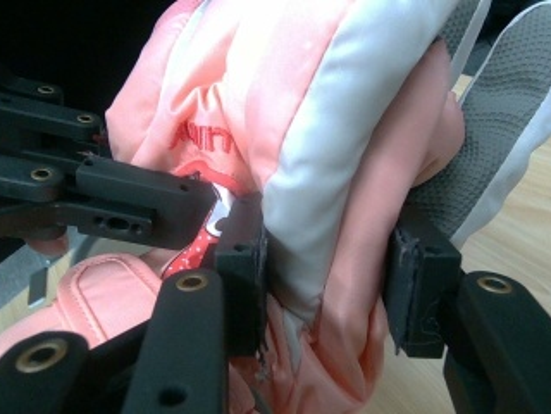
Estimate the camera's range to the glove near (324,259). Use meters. ~0.08 meters
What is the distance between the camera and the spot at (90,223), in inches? ~4 inches
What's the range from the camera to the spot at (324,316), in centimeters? ~8 centimeters
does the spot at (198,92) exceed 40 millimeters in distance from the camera Yes
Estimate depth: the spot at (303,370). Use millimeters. ~83 millimeters
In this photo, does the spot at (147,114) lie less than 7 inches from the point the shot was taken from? Yes
